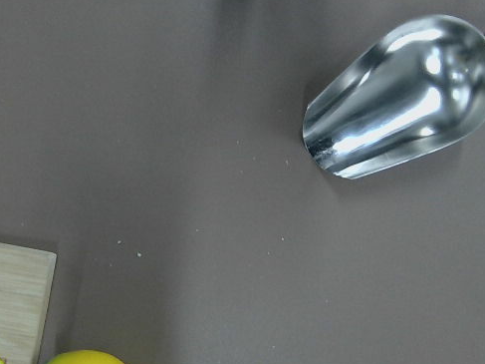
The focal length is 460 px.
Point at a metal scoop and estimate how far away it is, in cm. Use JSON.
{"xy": [404, 100], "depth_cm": 36.3}
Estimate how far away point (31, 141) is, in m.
0.389
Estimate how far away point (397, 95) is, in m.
0.363
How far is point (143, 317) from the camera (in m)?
0.382
